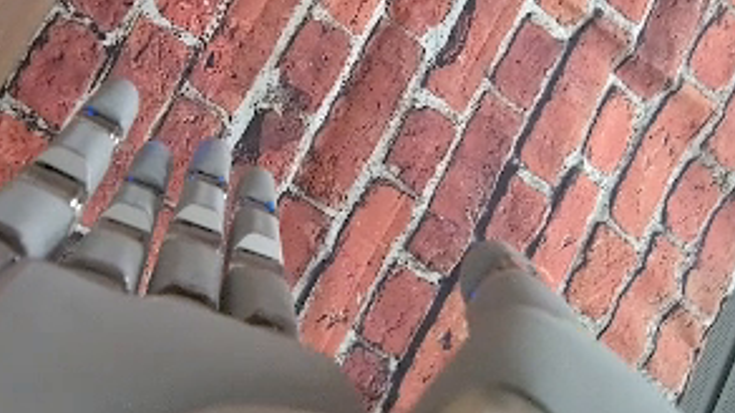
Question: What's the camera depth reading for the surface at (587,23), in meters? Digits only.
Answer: 0.677

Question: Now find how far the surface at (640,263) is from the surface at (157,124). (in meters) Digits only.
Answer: 0.581

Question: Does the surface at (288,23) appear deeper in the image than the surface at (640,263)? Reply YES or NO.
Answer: NO.

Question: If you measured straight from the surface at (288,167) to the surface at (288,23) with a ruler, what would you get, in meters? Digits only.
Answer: 0.135

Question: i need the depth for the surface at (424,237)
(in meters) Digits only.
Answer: 0.625

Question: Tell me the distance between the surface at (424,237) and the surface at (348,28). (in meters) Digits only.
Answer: 0.220

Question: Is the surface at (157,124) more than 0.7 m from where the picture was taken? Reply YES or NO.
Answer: NO.

